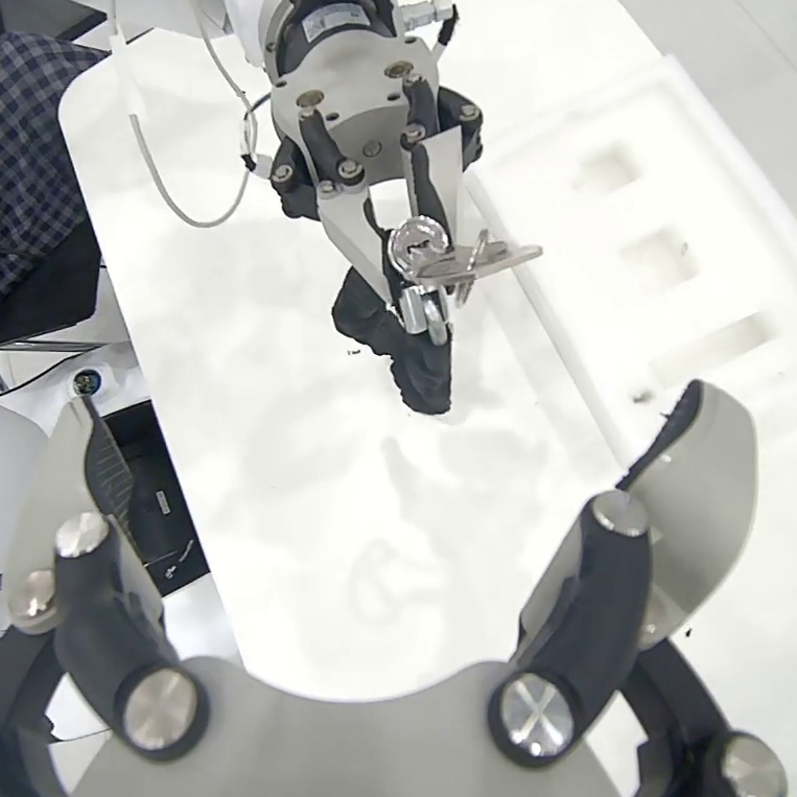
- the depth at the white foam tray in cm? Leave out the unit.
= 40.8
- Width across the white foam tray, please. [cm] Leave out the unit.
= 22.3
